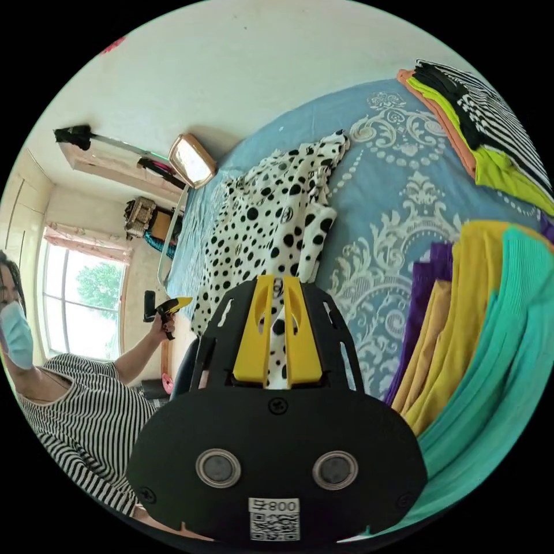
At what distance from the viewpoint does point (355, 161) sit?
23.0 cm

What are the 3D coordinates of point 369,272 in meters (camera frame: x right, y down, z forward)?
(0.125, -0.014, 0.195)

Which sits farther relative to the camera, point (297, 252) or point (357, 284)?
point (297, 252)

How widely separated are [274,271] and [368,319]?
17.0 centimetres

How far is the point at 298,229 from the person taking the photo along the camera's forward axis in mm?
284

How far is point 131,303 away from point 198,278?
113.89 inches

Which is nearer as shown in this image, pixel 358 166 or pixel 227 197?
pixel 358 166

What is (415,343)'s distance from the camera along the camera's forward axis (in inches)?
5.05

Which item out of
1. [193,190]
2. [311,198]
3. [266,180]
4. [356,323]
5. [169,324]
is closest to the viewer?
[356,323]

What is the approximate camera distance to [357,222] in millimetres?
217

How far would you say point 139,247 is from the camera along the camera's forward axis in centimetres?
215.2

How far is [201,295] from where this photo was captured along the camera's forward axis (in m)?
0.504

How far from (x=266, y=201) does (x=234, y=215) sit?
15.9 centimetres

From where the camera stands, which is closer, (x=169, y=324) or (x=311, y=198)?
(x=311, y=198)

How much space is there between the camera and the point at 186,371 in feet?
1.463

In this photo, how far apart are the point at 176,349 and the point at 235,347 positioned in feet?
9.967

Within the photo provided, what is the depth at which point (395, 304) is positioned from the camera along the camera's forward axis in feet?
0.543

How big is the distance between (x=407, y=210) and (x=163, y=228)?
2.589 metres

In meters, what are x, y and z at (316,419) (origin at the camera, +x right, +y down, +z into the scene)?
(0.013, 0.044, 0.041)

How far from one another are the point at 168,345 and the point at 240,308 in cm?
336.1

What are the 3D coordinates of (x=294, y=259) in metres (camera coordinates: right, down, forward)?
(0.033, -0.040, 0.282)

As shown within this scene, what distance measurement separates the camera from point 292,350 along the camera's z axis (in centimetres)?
7.0

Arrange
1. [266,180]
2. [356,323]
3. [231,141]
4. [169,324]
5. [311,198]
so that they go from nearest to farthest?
[356,323] → [311,198] → [266,180] → [169,324] → [231,141]
